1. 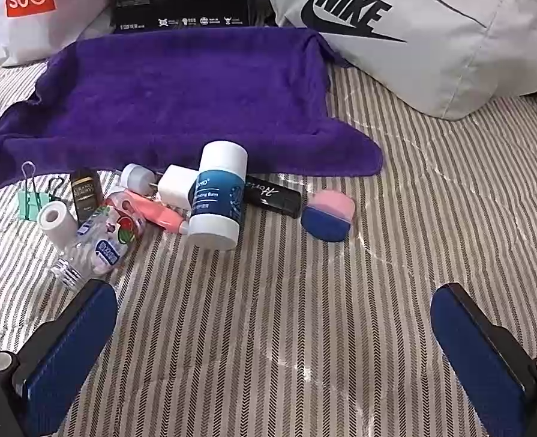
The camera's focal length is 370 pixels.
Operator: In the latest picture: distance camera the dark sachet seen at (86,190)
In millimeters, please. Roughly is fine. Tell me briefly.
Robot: Somewhere near 297 millimeters.
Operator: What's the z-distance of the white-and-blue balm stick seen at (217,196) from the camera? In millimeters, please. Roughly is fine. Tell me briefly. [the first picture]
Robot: I'd estimate 253 millimeters.
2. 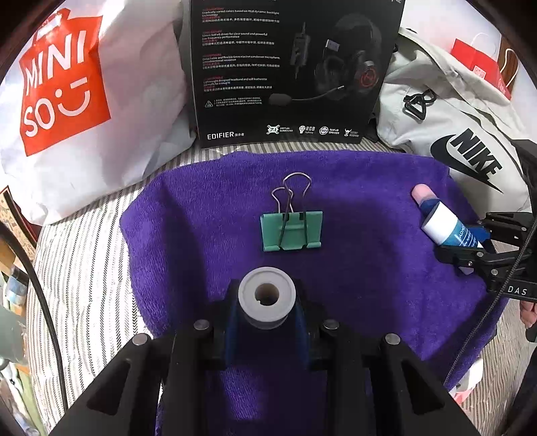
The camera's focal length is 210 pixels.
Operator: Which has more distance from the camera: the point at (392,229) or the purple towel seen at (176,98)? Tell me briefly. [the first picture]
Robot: I'd go with the purple towel seen at (176,98).
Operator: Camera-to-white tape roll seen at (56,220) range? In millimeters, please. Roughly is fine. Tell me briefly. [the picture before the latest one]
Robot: Around 253 millimeters.
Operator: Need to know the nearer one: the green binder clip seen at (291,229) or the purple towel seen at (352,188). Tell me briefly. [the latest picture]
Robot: The green binder clip is in front.
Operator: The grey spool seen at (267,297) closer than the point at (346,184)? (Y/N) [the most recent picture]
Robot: Y
